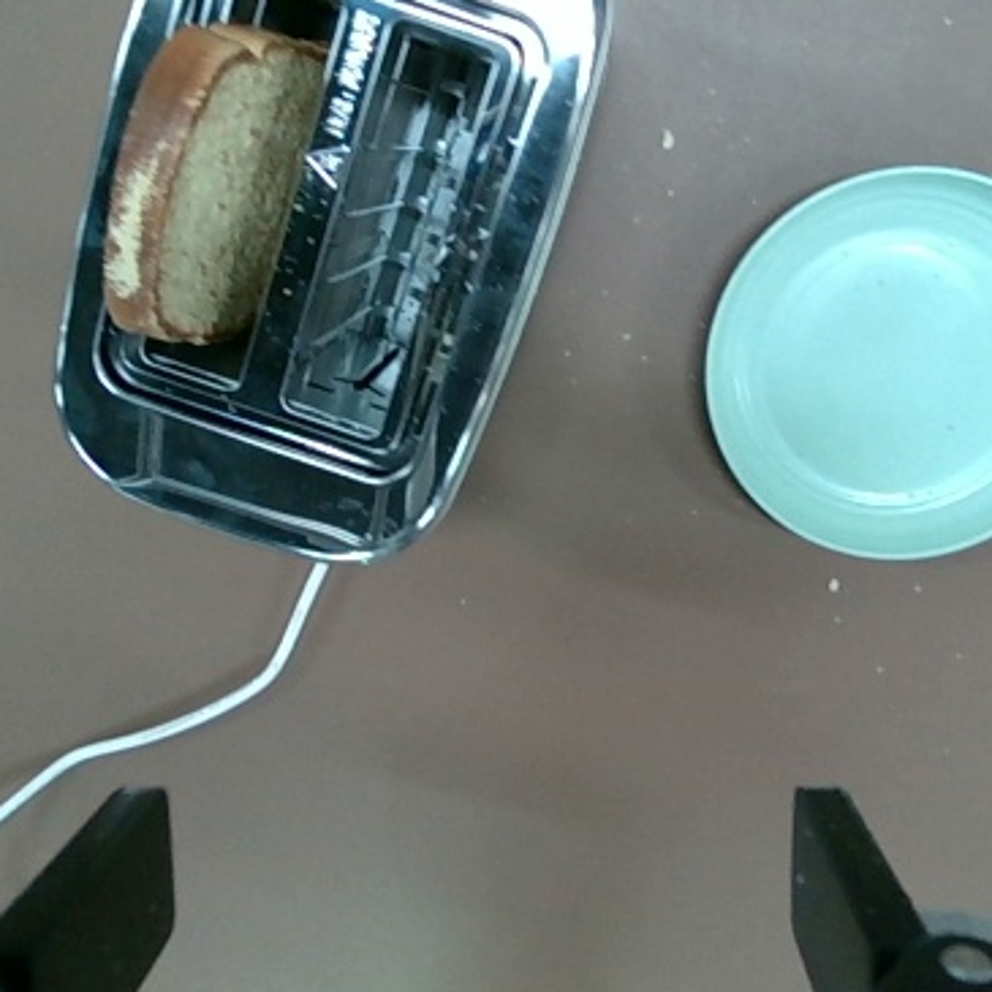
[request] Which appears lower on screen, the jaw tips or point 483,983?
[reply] point 483,983
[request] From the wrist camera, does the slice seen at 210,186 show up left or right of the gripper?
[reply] left
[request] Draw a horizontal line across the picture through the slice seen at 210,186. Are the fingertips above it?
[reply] no
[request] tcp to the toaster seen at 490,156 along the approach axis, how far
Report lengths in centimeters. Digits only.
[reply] 19
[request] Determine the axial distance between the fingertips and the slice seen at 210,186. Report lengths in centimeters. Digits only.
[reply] 18
